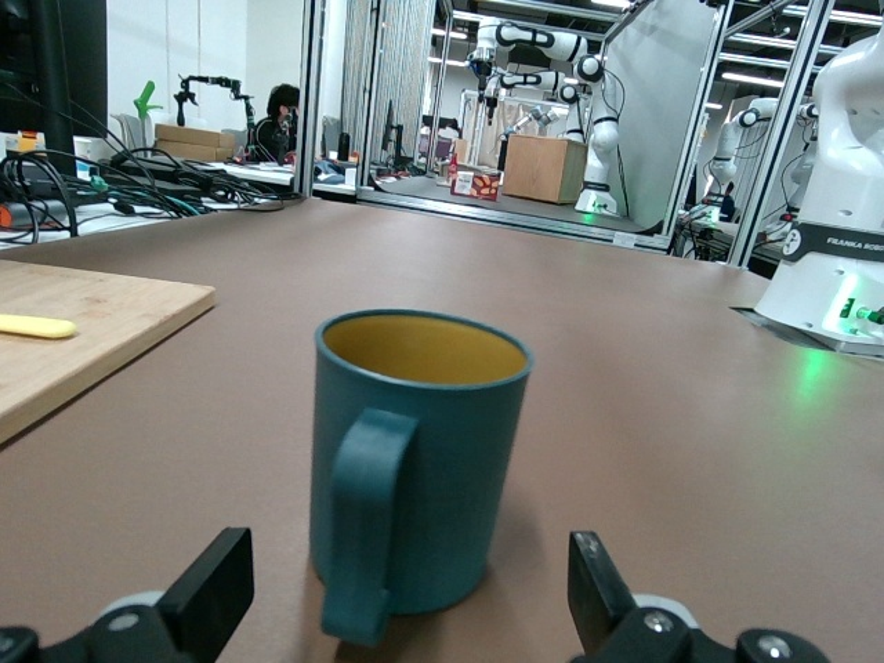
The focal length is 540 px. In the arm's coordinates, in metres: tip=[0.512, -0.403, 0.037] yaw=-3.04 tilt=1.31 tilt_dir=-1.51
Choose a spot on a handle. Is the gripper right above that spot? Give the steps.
Handle: at (376, 442)
Spot straight below the gripper: (398, 647)
Gap right in the image ~ -0.014 m
Gap up in the image ~ 0.001 m
Image right, in the arm's axes = (cos(yaw), sin(yaw)) = (cos(-3.04), sin(-3.04)) = (-0.995, -0.101)
Image up, in the arm's axes = (-sin(yaw), cos(yaw)) = (0.101, -0.995)
Move = gap right * image right + gap up * image up = -0.014 * (-0.995, -0.101) + 0.001 * (0.101, -0.995) = (0.014, 0.000) m
Target = tip + move = (0.512, -0.403) + (0.014, 0.000) = (0.526, -0.403) m
Length of the move = sqrt(0.014**2 + 0.000**2) = 0.014 m
Lined up (within 0.02 m)? 0.014 < 0.02, so yes
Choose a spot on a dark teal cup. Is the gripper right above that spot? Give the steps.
Dark teal cup: at (419, 390)
Spot straight below the gripper: (398, 647)
Gap right in the image ~ -0.004 m
Gap up in the image ~ 0.014 m
Image right, in the arm's axes = (cos(yaw), sin(yaw)) = (cos(-3.04), sin(-3.04)) = (-0.995, -0.101)
Image up, in the arm's axes = (-sin(yaw), cos(yaw)) = (0.101, -0.995)
Move = gap right * image right + gap up * image up = -0.004 * (-0.995, -0.101) + 0.014 * (0.101, -0.995) = (0.005, -0.014) m
Target = tip + move = (0.512, -0.403) + (0.005, -0.014) = (0.517, -0.417) m
Length of the move = sqrt(0.005**2 + (-0.014)**2) = 0.015 m
Lined up (within 0.02 m)? 0.015 < 0.02, so yes
